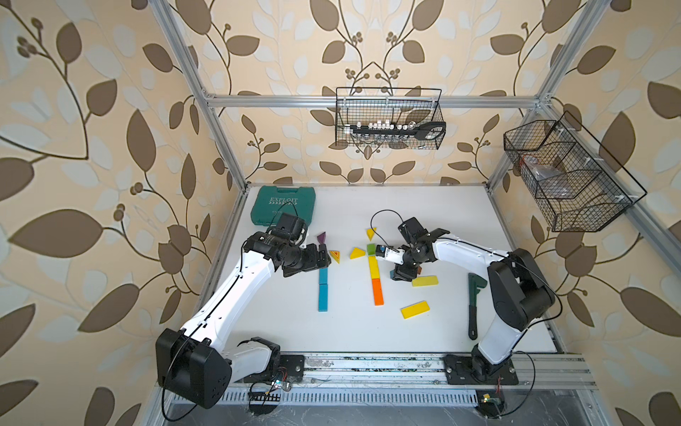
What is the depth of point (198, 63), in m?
0.859
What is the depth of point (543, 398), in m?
0.711
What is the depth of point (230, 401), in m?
0.711
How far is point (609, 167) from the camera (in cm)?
69.2
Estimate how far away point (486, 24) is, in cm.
76.7
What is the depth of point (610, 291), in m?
0.693
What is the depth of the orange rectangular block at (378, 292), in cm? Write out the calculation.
Edges: (375, 278), (380, 306)
True size ~ 9.4 cm
Size in the image = sqrt((380 - 375)**2 + (306 - 278)**2) = 28 px
Focal length ~ 260 px
Distance = focal length * true size / size in the image = 260 * 9.4 / 28 = 87.3 cm
